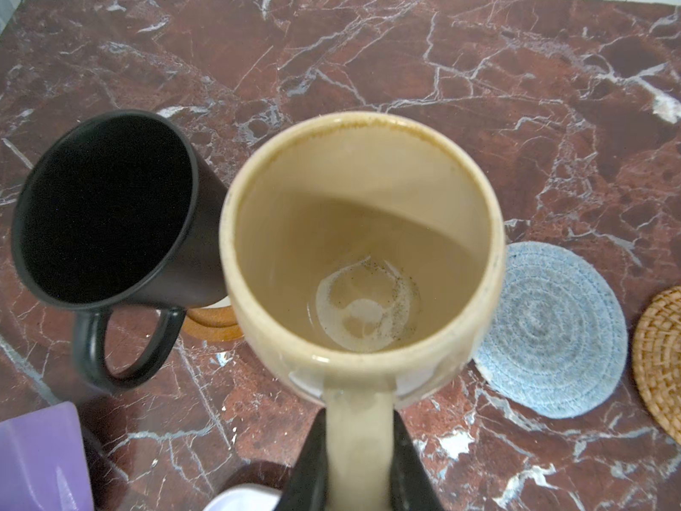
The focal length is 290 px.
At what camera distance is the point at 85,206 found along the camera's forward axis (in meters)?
0.16

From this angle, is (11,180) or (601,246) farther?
(11,180)

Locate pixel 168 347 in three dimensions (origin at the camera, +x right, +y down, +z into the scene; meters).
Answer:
(-0.101, 0.051, 0.174)

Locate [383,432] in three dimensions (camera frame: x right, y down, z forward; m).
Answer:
(0.011, 0.041, 0.071)

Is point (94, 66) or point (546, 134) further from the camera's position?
point (94, 66)

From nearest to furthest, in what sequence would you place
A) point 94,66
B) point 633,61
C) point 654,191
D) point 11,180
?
point 654,191 < point 633,61 < point 11,180 < point 94,66

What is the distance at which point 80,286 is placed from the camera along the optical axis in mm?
145

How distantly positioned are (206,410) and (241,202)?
0.18 meters

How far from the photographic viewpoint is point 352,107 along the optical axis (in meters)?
0.26

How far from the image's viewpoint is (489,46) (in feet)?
0.83

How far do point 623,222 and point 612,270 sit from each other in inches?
1.43

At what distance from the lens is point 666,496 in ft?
0.54

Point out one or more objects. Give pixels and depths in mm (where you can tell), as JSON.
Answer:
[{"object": "beige cup", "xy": [363, 247]}, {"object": "grey-blue coaster", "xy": [549, 331], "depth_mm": 188}]

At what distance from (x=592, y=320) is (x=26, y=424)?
39.1 cm

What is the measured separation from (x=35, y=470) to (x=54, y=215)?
0.578 feet

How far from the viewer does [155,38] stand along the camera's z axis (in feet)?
1.03

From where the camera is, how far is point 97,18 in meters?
0.33

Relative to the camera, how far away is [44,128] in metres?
0.30
